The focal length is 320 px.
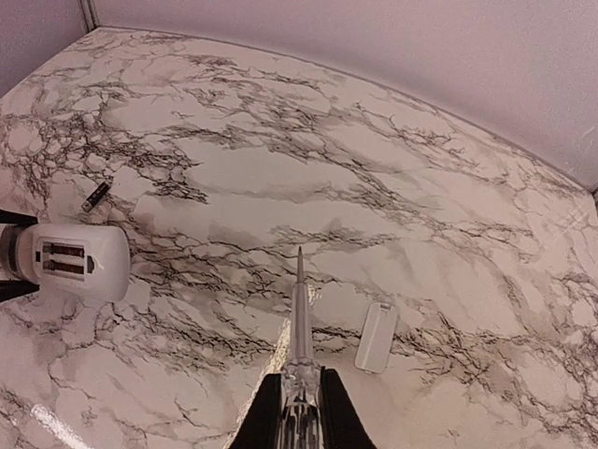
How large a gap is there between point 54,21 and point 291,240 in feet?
2.514

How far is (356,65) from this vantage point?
494mm

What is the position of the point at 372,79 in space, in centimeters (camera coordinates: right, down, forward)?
(13.3, -23.5, 48.8)

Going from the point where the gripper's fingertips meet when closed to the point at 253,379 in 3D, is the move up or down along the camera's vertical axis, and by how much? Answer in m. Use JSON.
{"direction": "down", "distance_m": 0.074}

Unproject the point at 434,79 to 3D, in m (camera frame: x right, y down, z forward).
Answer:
(0.232, -0.232, 0.456)

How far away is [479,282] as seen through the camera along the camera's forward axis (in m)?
0.298

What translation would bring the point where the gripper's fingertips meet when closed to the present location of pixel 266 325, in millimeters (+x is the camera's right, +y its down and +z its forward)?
(-23, 35, 167)

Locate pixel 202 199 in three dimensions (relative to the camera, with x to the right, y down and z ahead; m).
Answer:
(-0.093, -0.023, 0.325)

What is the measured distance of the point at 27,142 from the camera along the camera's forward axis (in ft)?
1.171

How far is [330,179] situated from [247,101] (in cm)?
17.1

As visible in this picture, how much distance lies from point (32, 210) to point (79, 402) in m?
0.232

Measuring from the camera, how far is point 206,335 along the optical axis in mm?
251

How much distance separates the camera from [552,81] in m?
0.351

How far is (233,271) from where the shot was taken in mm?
285

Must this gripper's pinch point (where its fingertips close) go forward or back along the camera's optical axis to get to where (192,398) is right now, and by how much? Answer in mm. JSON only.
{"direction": "forward", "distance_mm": 127}

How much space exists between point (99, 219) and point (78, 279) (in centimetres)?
16.2

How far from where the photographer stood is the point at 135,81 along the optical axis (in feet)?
1.444

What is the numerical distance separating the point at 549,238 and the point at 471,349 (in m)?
0.220

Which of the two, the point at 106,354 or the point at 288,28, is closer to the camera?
the point at 106,354

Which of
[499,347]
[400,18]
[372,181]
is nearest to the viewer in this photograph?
[499,347]

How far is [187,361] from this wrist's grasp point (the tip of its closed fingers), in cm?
17.9

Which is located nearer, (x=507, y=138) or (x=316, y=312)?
(x=316, y=312)

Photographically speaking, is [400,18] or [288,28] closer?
[400,18]

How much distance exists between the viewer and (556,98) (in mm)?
366

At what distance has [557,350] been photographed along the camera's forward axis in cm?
25.6

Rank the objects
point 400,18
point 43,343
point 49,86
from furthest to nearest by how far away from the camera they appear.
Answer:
1. point 49,86
2. point 400,18
3. point 43,343

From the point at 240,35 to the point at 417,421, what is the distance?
631 millimetres
